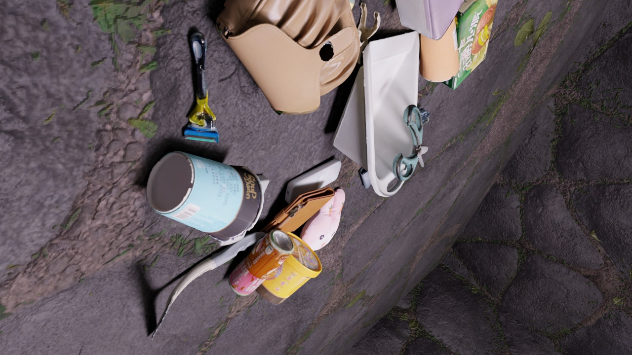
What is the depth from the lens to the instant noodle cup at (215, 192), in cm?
58.4
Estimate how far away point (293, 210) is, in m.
0.86
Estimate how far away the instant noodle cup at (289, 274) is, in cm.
93.9
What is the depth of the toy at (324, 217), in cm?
102.4
